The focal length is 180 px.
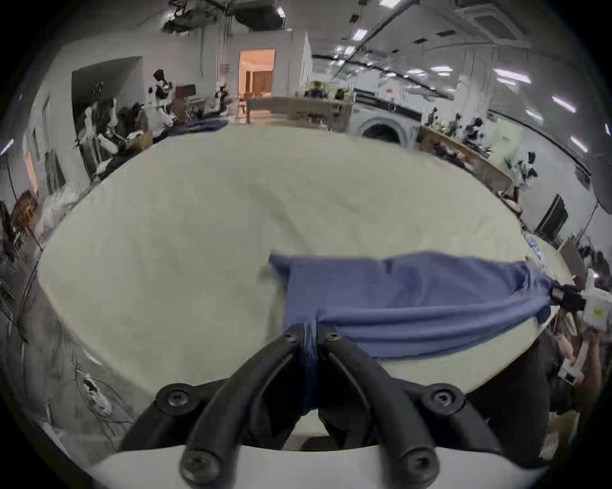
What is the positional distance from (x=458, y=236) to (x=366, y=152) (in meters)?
0.471

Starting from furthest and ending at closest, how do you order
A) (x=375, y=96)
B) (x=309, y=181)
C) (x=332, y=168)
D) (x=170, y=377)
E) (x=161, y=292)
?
1. (x=375, y=96)
2. (x=332, y=168)
3. (x=309, y=181)
4. (x=161, y=292)
5. (x=170, y=377)

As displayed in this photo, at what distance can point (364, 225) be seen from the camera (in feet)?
0.912

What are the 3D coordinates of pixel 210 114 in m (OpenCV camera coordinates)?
(-1.840, -2.515, 2.589)

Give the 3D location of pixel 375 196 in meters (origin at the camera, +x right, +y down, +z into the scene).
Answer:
(0.143, -0.100, 0.352)

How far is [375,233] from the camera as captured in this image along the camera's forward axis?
0.268 metres

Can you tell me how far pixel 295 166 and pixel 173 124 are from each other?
11.610 ft

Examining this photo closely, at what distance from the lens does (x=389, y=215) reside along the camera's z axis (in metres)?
0.311

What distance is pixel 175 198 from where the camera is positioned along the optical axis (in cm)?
27.9

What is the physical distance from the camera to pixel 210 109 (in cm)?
249.4

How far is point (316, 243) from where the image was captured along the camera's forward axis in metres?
0.239

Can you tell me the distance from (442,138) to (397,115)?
1.503ft

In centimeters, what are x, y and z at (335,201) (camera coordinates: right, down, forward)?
(5.2, -7.9, 31.9)

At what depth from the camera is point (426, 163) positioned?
2.259 feet

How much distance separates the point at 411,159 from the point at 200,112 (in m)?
3.935

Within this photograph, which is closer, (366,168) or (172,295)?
(172,295)

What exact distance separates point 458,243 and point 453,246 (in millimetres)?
29

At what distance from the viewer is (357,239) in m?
0.254

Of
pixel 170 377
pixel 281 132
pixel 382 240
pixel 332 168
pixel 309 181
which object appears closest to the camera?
pixel 170 377

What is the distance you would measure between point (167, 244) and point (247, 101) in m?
1.509

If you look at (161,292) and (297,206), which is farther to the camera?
(297,206)

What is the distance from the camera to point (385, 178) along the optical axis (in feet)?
1.432

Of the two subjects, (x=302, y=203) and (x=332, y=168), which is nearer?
(x=302, y=203)
